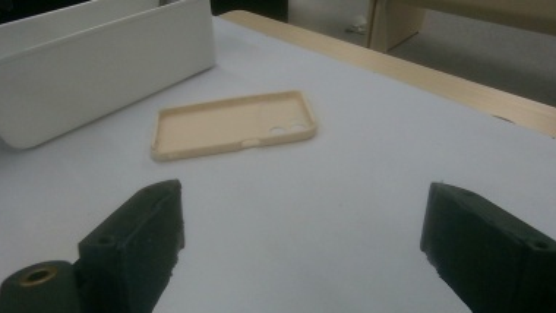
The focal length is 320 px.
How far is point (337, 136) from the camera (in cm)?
32.1
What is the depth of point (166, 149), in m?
0.32
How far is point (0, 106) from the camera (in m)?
0.30
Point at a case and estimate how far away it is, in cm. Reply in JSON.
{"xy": [233, 125], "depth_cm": 34.3}
